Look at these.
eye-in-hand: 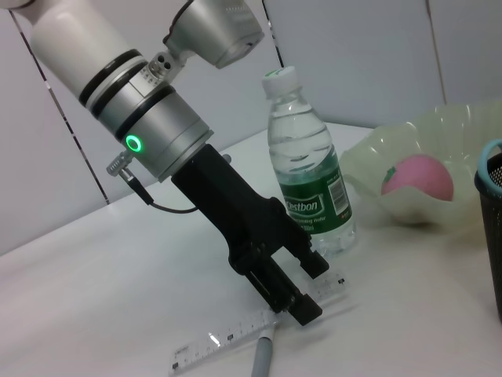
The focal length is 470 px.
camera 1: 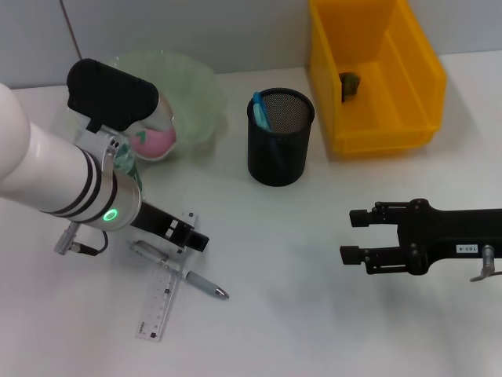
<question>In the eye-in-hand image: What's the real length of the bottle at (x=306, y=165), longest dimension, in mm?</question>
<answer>Around 179mm.</answer>
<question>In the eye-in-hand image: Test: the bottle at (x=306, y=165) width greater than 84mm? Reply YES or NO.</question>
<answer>NO.</answer>
